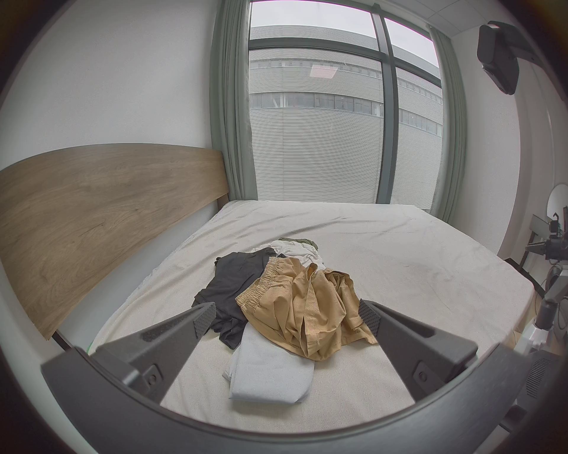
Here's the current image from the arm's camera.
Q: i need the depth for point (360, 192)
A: about 59.6 inches
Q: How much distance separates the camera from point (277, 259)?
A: about 17.1 inches
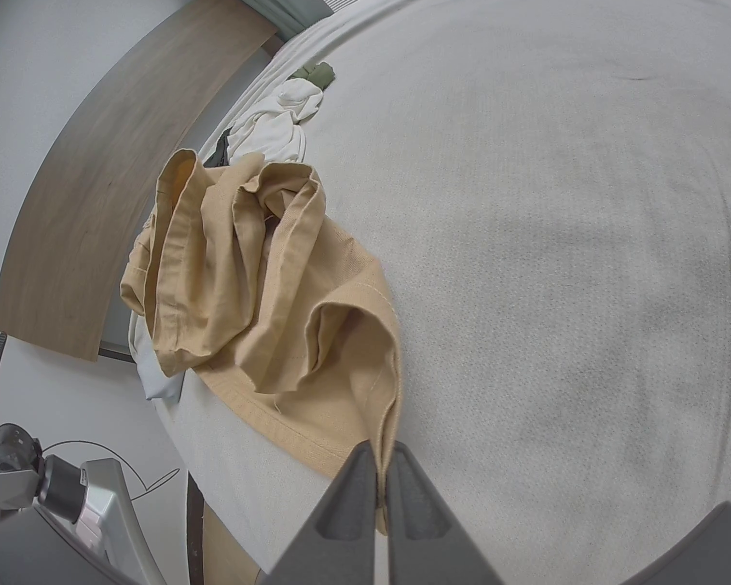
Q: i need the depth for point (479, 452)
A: about 3.6 inches
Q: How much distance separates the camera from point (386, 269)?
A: about 6.2 inches
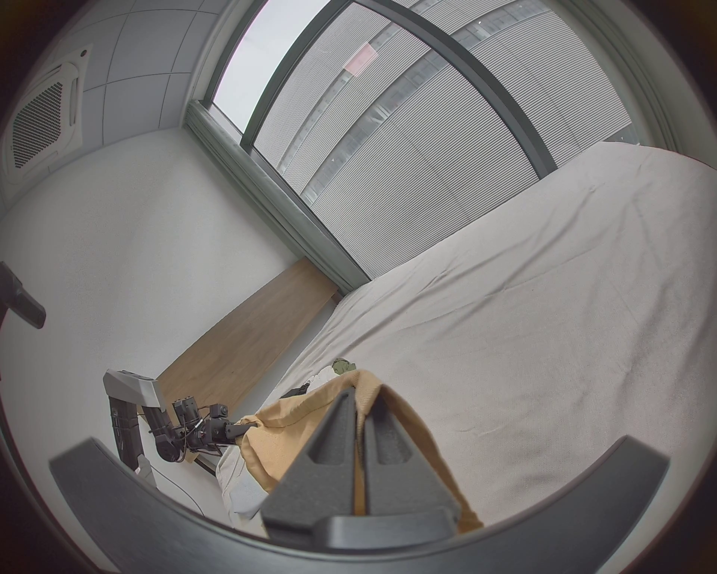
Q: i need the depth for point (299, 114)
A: about 41.4 inches
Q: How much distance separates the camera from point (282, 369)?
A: about 42.5 inches
